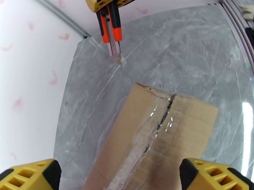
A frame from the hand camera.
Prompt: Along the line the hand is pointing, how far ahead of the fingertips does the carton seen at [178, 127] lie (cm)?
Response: 6.2

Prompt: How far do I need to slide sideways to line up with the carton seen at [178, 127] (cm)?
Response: right 6.4

